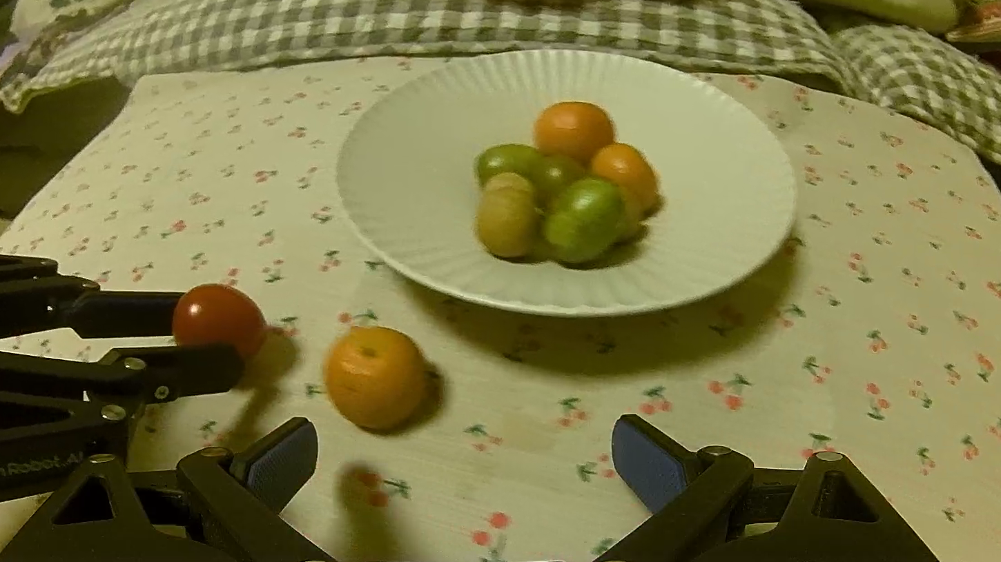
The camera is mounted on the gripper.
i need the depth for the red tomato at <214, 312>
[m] About 0.179 meters.
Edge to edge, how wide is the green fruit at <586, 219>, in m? About 0.034 meters.
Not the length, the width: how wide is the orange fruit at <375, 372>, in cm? About 3.6 centimeters.
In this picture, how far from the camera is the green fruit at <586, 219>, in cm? About 17.7 centimeters.
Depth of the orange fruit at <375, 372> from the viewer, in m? About 0.168 meters.
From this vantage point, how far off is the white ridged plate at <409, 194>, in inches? About 9.0 inches.
